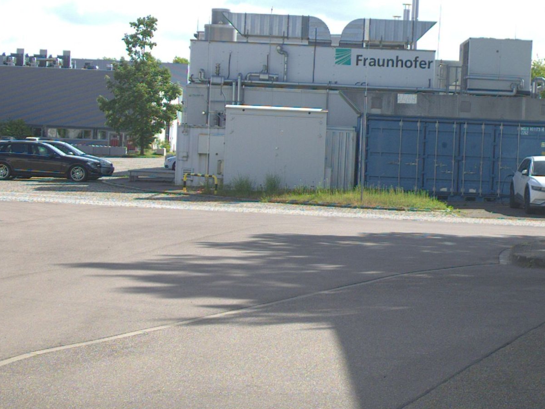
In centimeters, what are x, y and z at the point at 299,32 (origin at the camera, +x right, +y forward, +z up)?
(93, 5478, 597)

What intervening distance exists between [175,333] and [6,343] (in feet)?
5.36

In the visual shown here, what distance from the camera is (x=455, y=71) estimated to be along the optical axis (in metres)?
58.3

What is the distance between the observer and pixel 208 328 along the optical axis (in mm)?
13684

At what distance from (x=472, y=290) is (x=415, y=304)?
5.79ft

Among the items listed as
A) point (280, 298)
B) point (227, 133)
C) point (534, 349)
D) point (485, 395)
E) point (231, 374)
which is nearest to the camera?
point (485, 395)

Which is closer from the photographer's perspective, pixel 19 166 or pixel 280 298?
pixel 280 298

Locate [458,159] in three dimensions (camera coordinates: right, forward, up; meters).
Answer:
(5.74, 48.35, 1.36)

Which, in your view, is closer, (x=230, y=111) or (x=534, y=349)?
(x=534, y=349)

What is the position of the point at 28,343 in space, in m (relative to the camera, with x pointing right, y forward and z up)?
(-1.90, 12.20, -1.07)

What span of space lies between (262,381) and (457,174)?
38.5m

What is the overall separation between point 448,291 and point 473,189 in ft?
102

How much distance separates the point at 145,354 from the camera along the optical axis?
11.8 meters

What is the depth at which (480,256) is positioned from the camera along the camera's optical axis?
2262cm

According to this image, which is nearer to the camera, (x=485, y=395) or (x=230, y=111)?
(x=485, y=395)

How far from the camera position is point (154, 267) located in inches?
746

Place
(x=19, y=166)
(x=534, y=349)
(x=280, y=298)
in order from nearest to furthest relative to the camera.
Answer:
(x=534, y=349), (x=280, y=298), (x=19, y=166)

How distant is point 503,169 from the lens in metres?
48.3

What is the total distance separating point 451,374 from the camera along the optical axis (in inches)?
417

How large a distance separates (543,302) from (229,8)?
43.5 meters

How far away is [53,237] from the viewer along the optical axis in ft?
74.6

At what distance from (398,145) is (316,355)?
121 feet

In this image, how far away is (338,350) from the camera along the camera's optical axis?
11984mm
